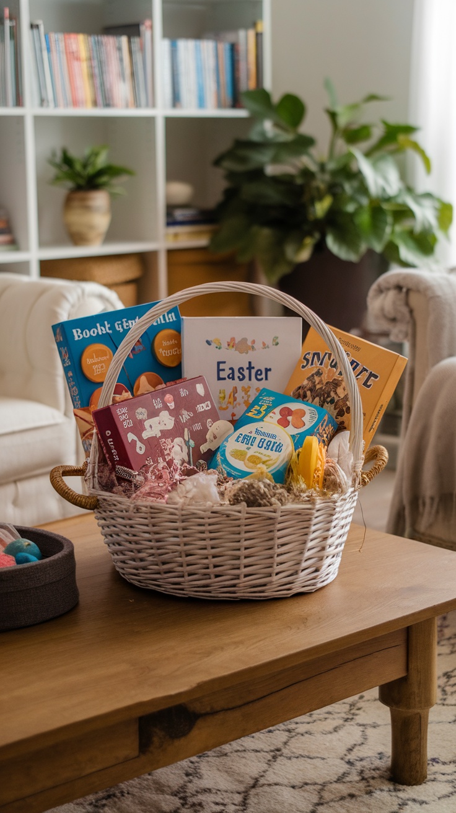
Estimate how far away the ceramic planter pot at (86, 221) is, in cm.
293.6
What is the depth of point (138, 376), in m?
1.138
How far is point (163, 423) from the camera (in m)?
1.043
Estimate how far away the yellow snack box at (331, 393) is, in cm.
112.0
